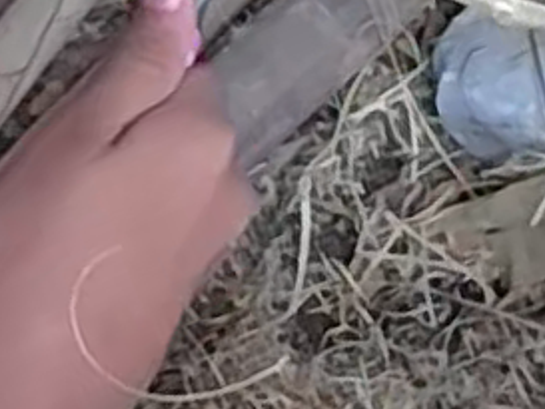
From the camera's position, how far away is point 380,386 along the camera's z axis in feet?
2.717

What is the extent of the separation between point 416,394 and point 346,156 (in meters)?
0.189

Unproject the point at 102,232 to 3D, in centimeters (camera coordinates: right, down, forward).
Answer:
(-4.4, 0.7, 31.5)

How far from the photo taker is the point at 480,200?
0.862 m

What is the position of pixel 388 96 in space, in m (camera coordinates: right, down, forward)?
(0.088, -0.082, 0.923)

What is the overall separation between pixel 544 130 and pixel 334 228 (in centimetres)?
17.0

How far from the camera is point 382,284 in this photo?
2.879 ft

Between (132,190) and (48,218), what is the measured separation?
0.023 meters

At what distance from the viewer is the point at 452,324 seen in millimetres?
866

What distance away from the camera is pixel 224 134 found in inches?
13.18

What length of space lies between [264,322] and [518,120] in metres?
0.234

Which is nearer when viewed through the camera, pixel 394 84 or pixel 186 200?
pixel 186 200

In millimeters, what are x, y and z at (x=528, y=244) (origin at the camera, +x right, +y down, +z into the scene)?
(182, 28, 855)

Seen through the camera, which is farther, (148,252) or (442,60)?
(442,60)

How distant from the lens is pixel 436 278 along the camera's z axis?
34.25 inches

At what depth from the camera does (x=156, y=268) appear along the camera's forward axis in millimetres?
330

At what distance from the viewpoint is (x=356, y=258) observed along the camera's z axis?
0.884m

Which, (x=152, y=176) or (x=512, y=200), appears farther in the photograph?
(x=512, y=200)

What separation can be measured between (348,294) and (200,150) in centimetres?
55.8

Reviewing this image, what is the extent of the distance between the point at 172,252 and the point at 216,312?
54.8 cm

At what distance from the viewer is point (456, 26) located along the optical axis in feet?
2.967
